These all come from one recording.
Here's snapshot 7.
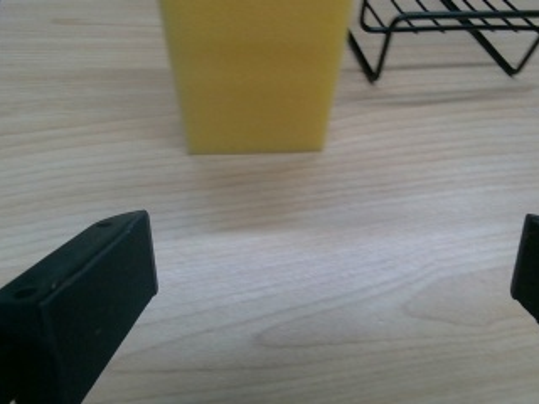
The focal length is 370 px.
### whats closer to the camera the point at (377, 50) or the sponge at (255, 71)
The sponge at (255, 71) is closer.

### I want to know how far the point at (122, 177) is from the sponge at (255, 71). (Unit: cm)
My estimate is 8.0cm.

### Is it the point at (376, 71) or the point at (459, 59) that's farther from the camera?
That would be the point at (459, 59).

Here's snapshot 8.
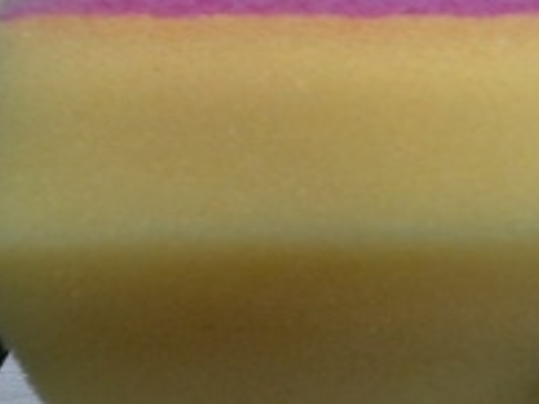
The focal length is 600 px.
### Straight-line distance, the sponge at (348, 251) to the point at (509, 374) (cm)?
3.7cm

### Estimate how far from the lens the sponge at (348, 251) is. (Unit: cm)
4.8cm.

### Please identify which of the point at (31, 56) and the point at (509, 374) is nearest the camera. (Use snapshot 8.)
Closer: the point at (31, 56)

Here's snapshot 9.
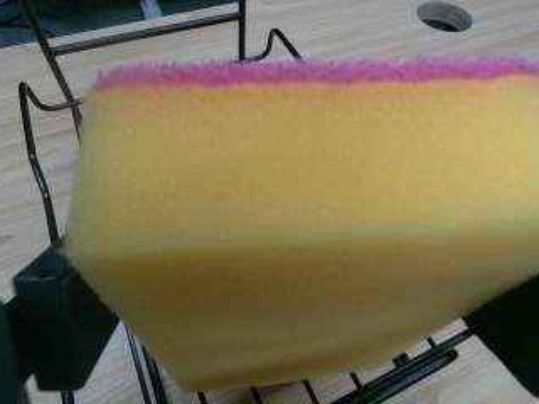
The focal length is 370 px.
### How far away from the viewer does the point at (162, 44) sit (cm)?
29.0cm.

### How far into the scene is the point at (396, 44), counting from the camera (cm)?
The camera is 31.1cm from the point at (396, 44).

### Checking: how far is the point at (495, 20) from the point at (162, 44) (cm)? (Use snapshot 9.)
It's about 29.9cm.

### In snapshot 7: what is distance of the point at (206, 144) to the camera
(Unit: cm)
The camera is 18.0cm from the point at (206, 144).

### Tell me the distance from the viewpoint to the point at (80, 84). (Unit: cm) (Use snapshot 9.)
Its depth is about 25.8cm.

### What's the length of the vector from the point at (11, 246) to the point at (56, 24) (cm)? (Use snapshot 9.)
~157.7cm

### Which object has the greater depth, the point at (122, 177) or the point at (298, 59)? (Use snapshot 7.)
I think the point at (122, 177).

